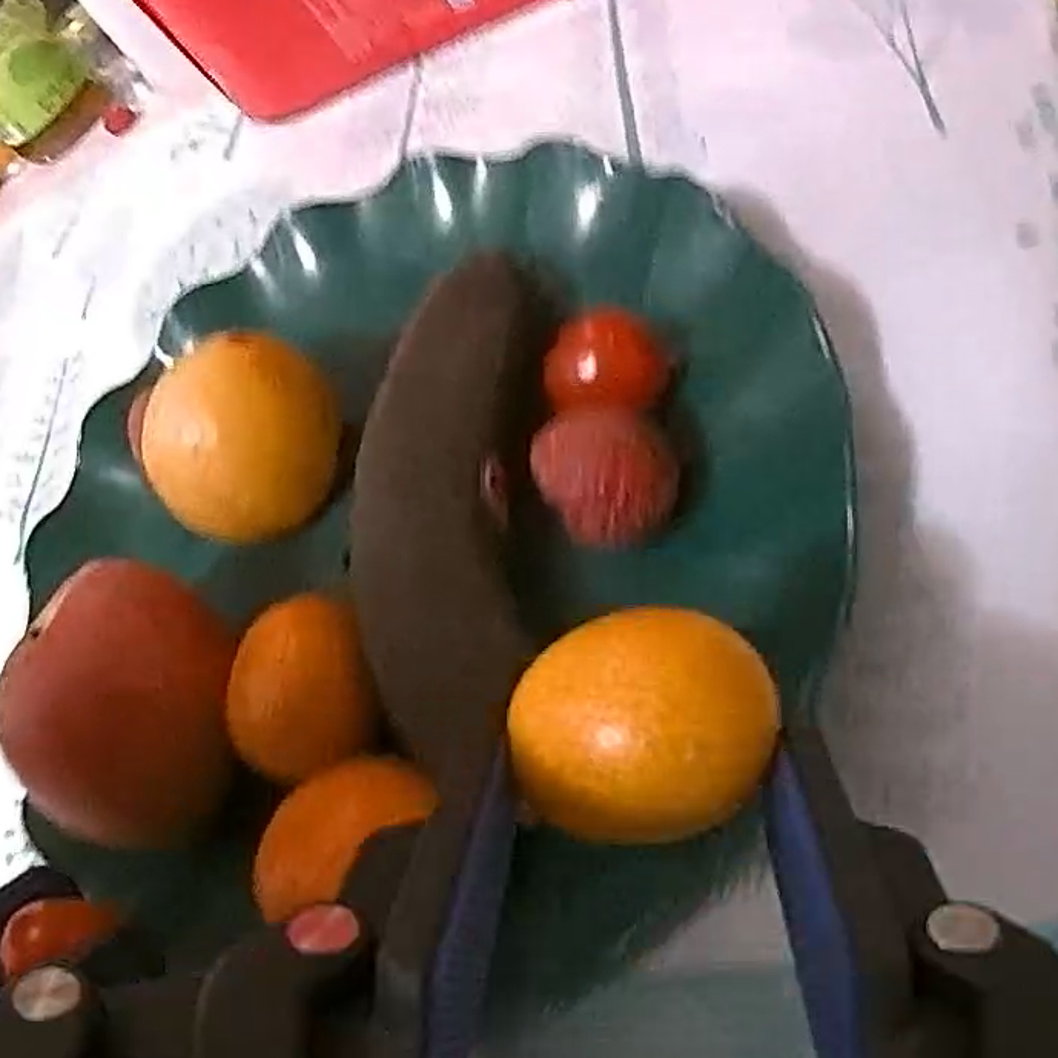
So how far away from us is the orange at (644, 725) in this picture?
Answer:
~0.106 m
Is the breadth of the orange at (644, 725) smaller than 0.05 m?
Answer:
yes
